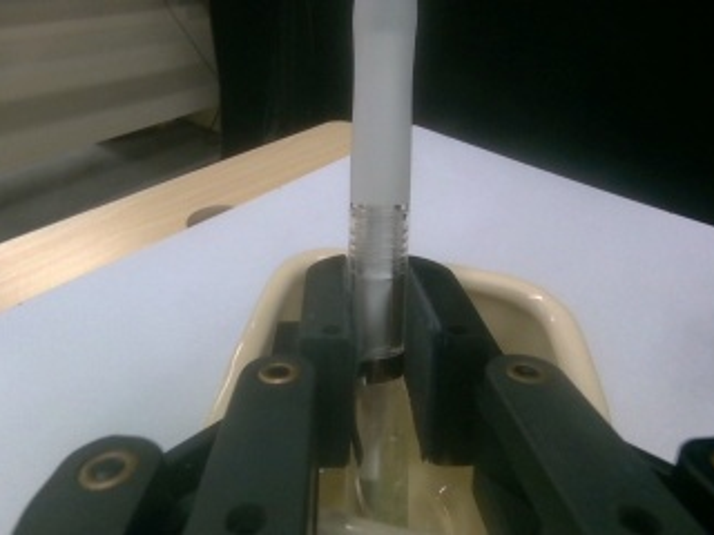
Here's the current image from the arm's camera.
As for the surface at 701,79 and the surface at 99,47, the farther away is the surface at 99,47.
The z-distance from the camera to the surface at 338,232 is 13.5 inches.
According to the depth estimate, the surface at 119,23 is 52.0 inches from the camera.
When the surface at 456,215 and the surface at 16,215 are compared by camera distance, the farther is the surface at 16,215.
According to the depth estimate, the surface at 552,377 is 2.8 inches from the camera.
